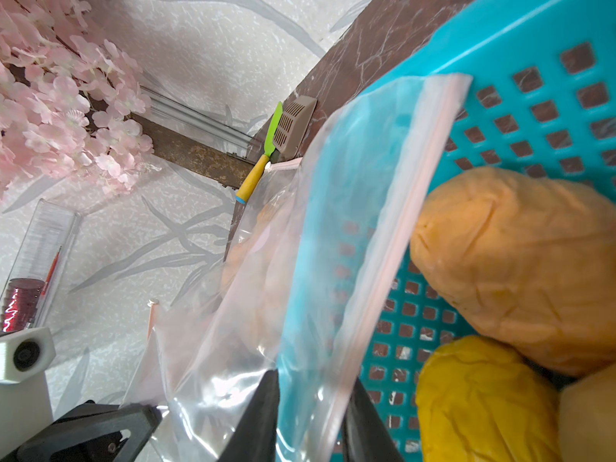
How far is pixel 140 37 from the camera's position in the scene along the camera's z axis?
50.7 cm

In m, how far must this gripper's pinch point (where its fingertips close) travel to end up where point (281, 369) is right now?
0.018

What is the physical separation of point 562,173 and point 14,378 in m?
0.341

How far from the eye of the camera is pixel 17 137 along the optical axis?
13.75 inches

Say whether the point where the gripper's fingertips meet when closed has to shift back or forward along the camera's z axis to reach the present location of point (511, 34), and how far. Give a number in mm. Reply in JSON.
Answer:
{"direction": "back", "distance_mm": 25}

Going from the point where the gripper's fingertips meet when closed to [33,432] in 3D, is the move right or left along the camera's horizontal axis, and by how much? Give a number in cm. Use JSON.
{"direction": "left", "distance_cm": 20.0}

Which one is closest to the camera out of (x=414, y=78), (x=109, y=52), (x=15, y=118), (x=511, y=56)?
(x=511, y=56)

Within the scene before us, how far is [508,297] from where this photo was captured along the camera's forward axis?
9.1cm

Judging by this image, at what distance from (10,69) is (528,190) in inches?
22.88

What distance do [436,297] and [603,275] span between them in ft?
0.241

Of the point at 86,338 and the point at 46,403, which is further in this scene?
the point at 86,338

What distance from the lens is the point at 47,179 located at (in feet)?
1.875

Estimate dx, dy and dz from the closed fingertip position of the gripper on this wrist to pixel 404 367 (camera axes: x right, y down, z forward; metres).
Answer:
(0.050, 0.015, 0.041)

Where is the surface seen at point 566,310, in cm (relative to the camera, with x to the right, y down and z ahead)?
(8.2, 2.4, 8.3)

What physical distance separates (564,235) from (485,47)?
5.8 centimetres

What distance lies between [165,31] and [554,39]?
611 mm

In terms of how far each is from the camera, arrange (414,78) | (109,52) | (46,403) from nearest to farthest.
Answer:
(414,78) < (46,403) < (109,52)

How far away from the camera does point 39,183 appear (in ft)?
1.850

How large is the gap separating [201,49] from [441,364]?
2.022 ft

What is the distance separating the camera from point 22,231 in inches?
21.48

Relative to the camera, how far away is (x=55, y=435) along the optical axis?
177 mm

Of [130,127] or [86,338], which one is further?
[86,338]

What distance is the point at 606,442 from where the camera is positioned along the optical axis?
67 mm

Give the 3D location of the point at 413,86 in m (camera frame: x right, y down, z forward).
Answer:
(0.038, -0.049, 0.094)

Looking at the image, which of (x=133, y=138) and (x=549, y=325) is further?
(x=133, y=138)

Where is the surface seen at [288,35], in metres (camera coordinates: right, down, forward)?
(-0.035, -0.313, 0.447)

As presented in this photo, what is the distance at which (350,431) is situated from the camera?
0.230ft
